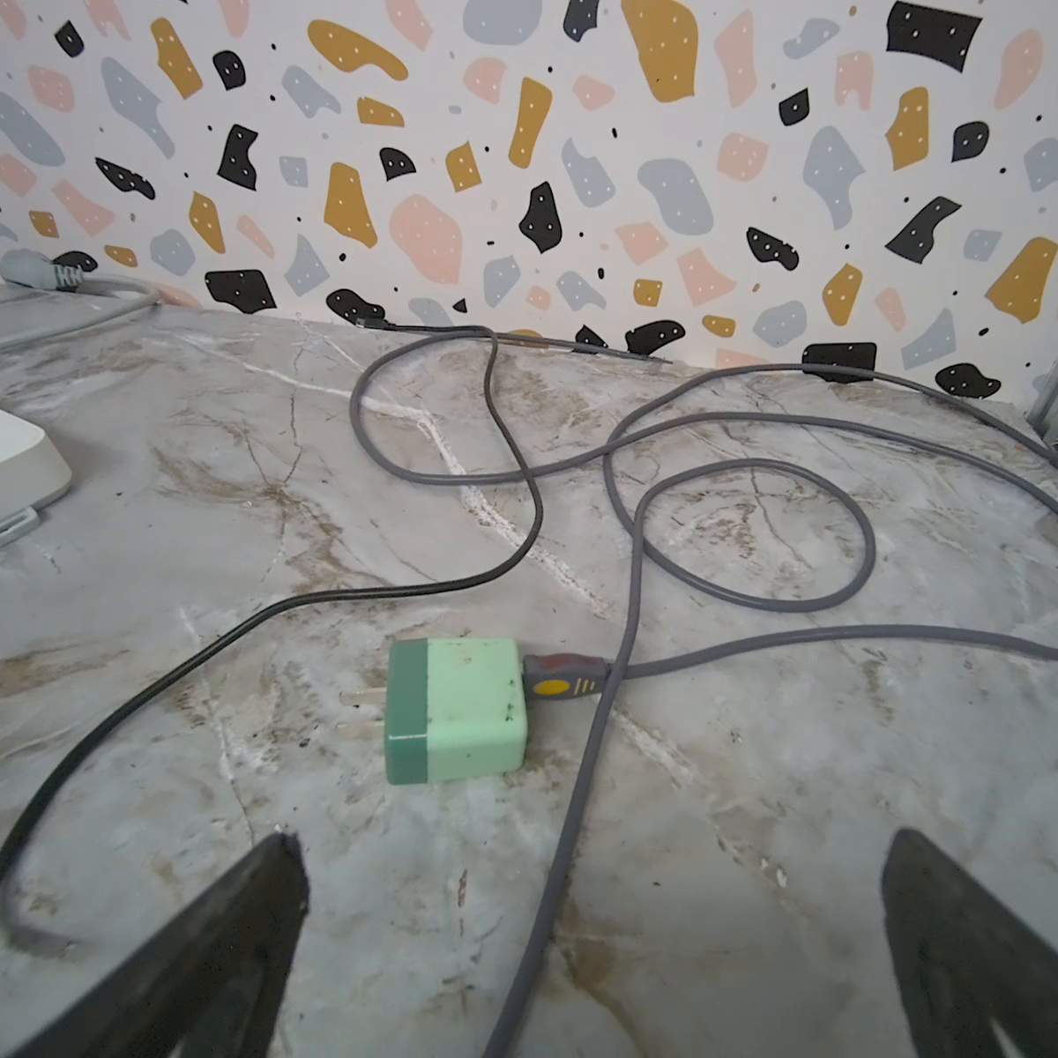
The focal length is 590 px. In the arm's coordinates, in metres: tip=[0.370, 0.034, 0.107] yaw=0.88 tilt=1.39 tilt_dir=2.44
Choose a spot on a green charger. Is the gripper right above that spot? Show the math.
Green charger: at (458, 710)
Going straight down, the gripper lands at: (571, 1054)
Gap right in the image: about -0.041 m
Gap up in the image: about 0.073 m
Image right, in the arm's axes = (cos(yaw), sin(yaw)) = (cos(0.88), sin(0.88)) = (0.637, 0.771)
Image up, in the arm's axes = (-sin(yaw), cos(yaw)) = (-0.771, 0.637)
Move = gap right * image right + gap up * image up = -0.041 * (0.637, 0.771) + 0.073 * (-0.771, 0.637) = (-0.082, 0.015) m
Target = tip + move = (0.370, 0.034) + (-0.082, 0.015) = (0.288, 0.049) m
Length of the move = sqrt((-0.082)^2 + 0.015^2) = 0.083 m
Lined up (within 0.02 m)? 0.083 >= 0.02, so no
